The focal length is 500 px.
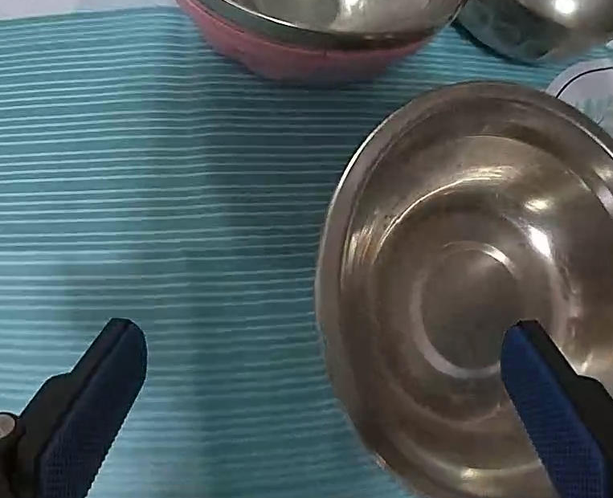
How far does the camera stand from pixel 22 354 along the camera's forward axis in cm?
15.8

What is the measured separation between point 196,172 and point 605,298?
174mm

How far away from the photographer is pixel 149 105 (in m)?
0.188

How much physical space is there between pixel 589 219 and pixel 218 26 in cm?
16.1

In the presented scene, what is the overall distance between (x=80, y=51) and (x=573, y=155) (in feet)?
0.695

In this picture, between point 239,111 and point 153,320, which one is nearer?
point 153,320

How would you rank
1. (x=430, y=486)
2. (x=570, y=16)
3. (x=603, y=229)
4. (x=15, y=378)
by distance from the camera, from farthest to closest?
(x=570, y=16)
(x=603, y=229)
(x=15, y=378)
(x=430, y=486)

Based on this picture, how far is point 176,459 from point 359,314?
0.274ft

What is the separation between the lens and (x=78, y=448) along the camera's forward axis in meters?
0.080

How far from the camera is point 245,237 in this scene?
184 millimetres

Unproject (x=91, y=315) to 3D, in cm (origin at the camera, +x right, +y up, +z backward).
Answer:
(-7.8, -2.5, -16.6)

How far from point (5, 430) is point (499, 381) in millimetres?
167

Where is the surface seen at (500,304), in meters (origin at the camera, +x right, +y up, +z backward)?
(0.078, -0.024, -0.188)

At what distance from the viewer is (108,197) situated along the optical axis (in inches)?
6.97

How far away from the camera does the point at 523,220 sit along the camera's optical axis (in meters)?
0.189

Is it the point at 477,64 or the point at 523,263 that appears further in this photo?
the point at 477,64

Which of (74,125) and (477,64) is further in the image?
(477,64)

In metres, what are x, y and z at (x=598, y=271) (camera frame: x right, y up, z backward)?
(0.121, -0.012, -0.180)

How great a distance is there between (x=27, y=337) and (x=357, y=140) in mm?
153

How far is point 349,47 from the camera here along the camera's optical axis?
0.465 ft

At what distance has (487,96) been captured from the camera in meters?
0.159

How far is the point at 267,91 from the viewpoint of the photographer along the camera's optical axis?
0.199 meters

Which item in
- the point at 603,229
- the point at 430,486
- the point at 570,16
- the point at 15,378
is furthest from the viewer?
the point at 570,16
